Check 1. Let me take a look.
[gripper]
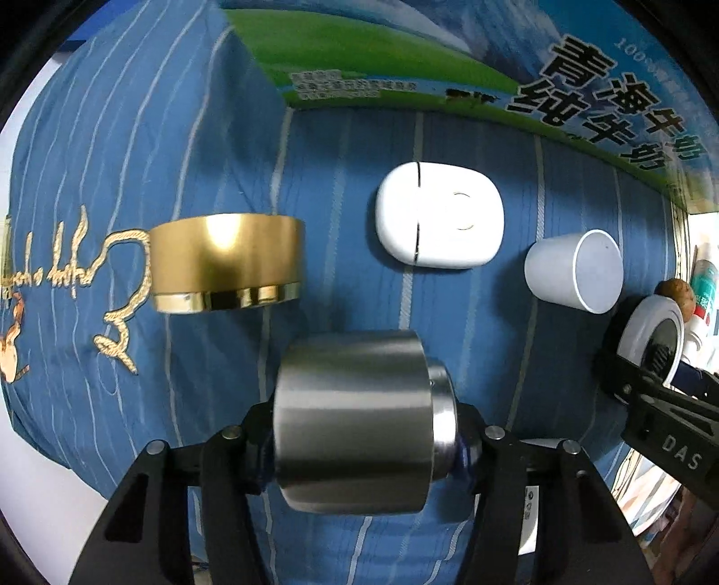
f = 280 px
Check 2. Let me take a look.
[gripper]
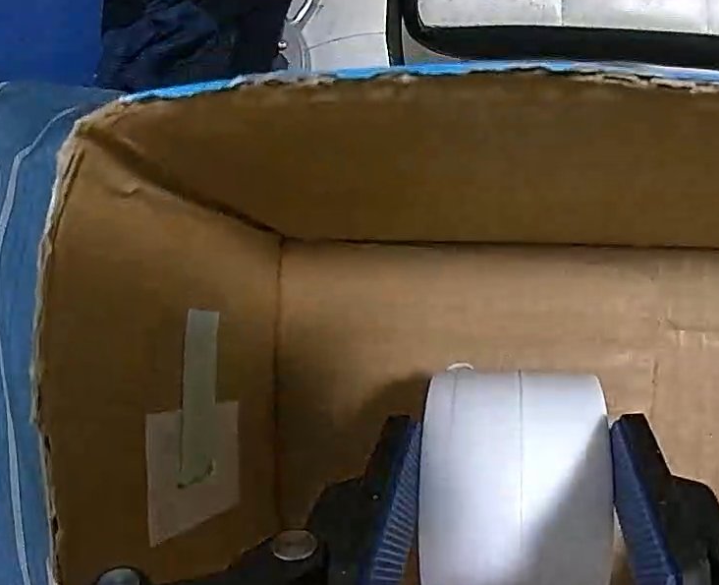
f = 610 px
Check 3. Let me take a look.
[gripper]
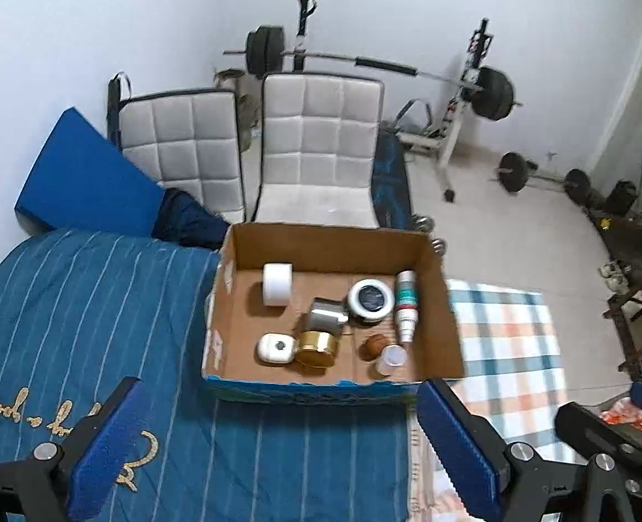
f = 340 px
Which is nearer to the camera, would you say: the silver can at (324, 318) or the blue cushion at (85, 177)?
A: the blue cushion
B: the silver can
B
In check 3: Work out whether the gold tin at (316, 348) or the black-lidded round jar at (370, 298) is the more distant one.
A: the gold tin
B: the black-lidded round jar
B
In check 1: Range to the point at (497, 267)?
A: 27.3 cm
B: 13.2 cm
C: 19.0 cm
B
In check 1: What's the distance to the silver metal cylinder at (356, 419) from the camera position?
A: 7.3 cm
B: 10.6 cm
A
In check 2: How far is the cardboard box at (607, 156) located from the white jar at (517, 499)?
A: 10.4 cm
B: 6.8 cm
B
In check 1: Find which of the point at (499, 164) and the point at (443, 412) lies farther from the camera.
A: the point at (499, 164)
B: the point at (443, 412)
A
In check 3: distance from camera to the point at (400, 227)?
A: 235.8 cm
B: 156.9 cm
B
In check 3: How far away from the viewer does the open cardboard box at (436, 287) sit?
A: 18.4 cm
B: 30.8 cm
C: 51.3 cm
C
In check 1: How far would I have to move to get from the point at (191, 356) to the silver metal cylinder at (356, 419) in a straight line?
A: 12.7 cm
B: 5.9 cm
A
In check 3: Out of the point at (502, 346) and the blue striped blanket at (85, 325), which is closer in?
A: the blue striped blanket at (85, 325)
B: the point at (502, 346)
A
